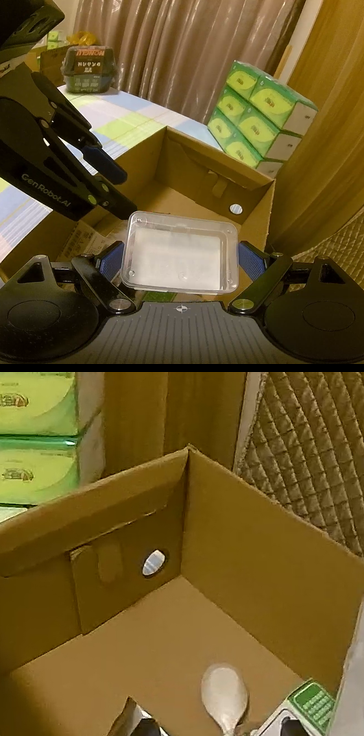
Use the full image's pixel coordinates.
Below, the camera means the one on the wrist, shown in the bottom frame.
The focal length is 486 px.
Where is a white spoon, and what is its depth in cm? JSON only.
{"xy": [227, 694], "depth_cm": 32.4}
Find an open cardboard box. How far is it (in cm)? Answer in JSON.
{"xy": [130, 538], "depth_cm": 33.5}
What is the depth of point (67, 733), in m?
0.30
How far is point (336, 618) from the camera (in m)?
0.30
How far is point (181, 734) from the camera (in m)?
0.32
